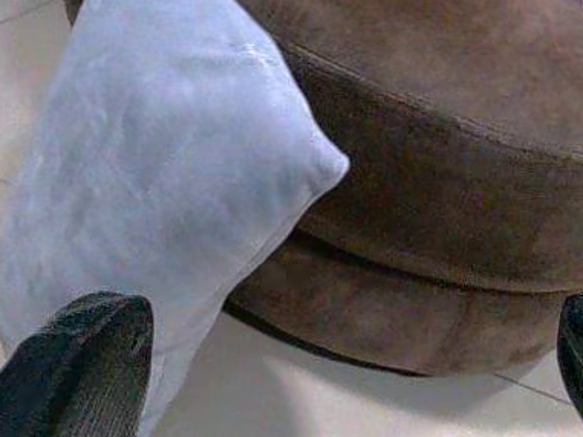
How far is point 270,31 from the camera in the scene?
481 millimetres

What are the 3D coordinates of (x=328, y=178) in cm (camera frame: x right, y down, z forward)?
(1.9, -2.1, 32.8)

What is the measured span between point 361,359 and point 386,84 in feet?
1.09

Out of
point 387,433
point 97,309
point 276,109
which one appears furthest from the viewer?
point 387,433

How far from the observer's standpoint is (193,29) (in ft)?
1.28

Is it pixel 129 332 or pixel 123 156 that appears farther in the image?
pixel 123 156

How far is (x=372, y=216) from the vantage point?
0.53 m

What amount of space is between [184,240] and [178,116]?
0.237 feet

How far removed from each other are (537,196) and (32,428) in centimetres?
48.8

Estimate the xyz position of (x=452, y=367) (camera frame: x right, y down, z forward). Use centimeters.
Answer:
(17.7, 16.5, 67.0)

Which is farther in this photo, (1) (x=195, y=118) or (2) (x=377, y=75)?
(2) (x=377, y=75)

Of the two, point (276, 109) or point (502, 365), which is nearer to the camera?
point (276, 109)

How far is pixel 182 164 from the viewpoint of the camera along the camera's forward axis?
1.177 feet

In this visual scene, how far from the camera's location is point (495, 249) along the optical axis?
20.94 inches

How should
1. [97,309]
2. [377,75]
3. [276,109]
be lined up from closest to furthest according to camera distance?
[97,309] < [276,109] < [377,75]

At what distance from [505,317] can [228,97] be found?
0.39 metres

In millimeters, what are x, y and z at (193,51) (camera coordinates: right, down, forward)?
(-58, -99, 380)

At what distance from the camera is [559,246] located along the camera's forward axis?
0.53 m

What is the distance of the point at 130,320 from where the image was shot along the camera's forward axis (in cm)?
9.2

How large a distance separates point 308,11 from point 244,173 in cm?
19.0

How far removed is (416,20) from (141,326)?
0.43 meters

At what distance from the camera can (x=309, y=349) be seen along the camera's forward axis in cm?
72.2

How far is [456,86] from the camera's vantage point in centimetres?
46.5
